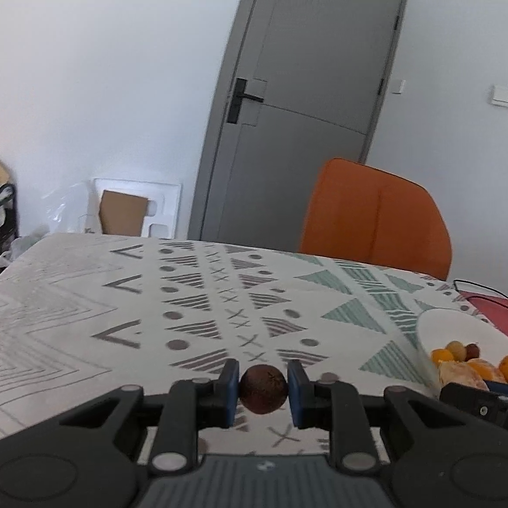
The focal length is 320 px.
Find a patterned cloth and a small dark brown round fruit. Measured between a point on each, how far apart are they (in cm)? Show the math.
Patterned cloth: at (85, 316), depth ≈ 25.7 cm
Small dark brown round fruit: at (262, 383), depth ≈ 12.8 cm
Difference in the image plane ≈ 16.0 cm
Depth difference = 25.7 - 12.8 = 12.9 cm
Total distance = √(difference in the image plane² + depth difference²) = √(16.0² + 12.9²) = 20.6 cm
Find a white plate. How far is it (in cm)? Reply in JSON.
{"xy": [438, 326], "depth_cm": 34.3}
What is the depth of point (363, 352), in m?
0.309
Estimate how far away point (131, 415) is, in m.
0.079
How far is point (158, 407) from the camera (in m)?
0.090
